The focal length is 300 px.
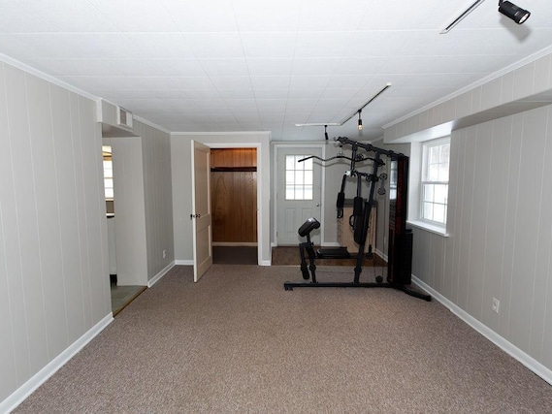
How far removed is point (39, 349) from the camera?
2.12 meters

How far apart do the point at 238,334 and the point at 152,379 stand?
836mm

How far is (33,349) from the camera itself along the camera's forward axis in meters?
2.06

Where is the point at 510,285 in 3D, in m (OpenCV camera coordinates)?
(1.96, 0.66, 2.54)

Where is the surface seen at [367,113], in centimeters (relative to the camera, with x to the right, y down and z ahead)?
(108, -110, 358)

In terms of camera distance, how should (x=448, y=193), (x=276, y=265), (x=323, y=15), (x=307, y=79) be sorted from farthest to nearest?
(x=276, y=265), (x=448, y=193), (x=307, y=79), (x=323, y=15)

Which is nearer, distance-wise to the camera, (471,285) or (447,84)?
(447,84)

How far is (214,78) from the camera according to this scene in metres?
2.33

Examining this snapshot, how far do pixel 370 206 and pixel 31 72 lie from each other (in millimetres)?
3512

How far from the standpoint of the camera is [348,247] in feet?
19.0

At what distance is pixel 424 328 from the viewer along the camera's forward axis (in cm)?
291

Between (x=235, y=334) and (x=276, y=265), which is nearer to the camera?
(x=235, y=334)

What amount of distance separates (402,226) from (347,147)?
7.65ft

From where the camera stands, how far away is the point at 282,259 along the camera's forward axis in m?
5.41

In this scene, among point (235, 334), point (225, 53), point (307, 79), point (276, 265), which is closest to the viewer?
point (225, 53)

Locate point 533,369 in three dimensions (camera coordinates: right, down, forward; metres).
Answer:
(1.92, 1.22, 2.27)

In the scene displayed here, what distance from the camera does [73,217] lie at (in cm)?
249

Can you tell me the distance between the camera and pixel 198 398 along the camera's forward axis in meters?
1.97

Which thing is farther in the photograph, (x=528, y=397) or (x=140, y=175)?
(x=140, y=175)

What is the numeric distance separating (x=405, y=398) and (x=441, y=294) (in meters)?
1.90

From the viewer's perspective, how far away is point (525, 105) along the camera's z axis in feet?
7.25

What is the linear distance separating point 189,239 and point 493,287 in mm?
4093

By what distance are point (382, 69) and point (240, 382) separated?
2.45 m
